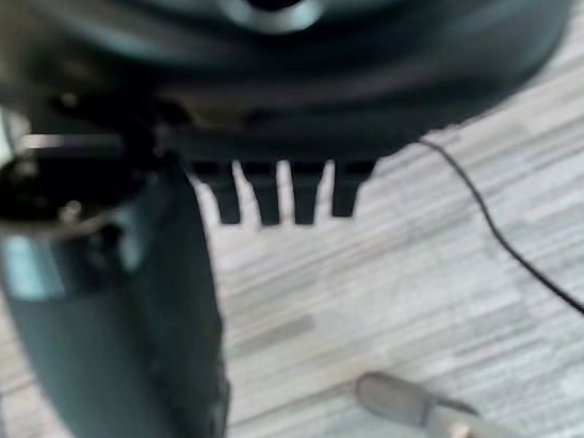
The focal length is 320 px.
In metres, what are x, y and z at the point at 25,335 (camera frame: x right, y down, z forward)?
(-0.062, 0.027, 0.076)

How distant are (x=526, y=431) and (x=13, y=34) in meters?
0.720

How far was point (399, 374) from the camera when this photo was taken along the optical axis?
21.73 inches

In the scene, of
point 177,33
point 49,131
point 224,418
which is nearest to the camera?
point 177,33

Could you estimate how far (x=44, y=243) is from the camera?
0.068m

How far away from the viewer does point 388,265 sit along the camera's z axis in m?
0.597

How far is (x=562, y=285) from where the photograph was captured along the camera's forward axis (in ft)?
1.749

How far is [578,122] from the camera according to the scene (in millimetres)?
582

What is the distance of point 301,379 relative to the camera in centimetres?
58.7

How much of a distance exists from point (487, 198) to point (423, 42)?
0.632 metres

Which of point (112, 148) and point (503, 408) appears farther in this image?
point (503, 408)

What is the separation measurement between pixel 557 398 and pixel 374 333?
0.299 m

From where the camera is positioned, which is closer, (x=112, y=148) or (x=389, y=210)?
(x=112, y=148)

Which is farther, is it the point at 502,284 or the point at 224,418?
the point at 502,284

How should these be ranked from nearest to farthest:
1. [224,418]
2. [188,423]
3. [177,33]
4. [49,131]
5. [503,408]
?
[177,33], [49,131], [188,423], [224,418], [503,408]

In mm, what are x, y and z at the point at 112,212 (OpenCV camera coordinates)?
(-41, -1, 74)

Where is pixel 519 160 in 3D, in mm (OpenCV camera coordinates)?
(423, -109, 588)

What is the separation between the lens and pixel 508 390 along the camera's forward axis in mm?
513

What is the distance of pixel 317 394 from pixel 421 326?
225 millimetres

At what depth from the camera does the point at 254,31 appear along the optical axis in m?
0.052

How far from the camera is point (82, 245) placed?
0.071 metres

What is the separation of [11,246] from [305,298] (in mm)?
580

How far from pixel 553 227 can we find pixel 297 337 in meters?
0.498
